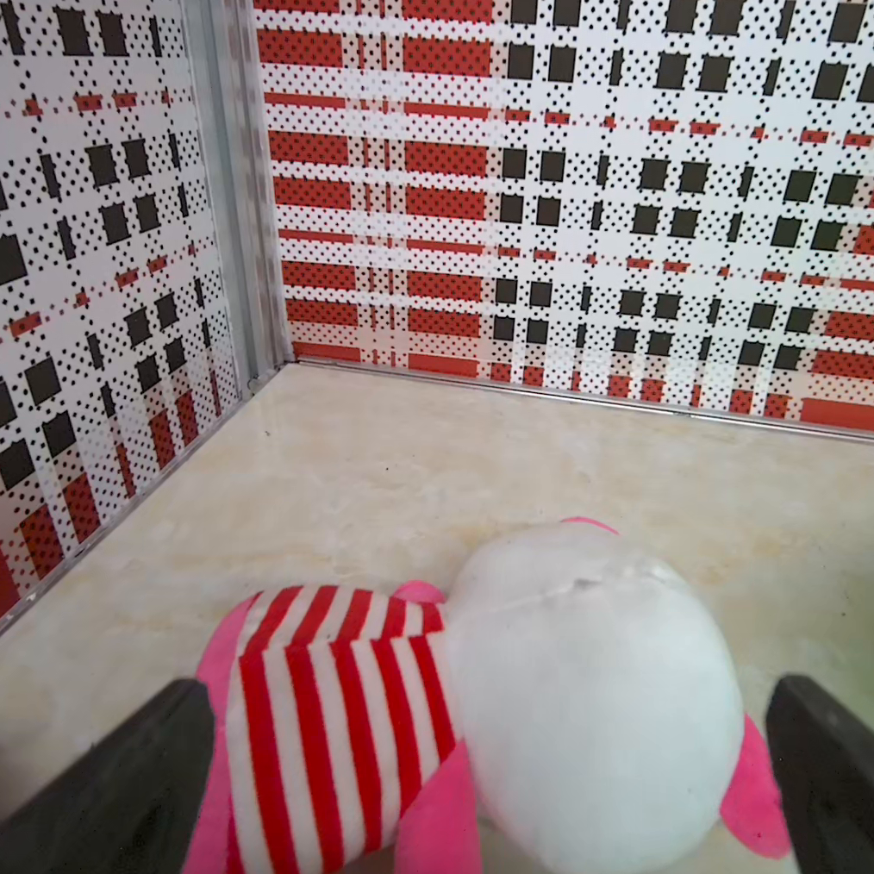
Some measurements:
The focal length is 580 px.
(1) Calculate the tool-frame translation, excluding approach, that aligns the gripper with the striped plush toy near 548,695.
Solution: You'd move 0.019 metres to the right and 0.075 metres down.
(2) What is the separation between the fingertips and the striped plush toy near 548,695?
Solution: 0.097 metres, roughly.
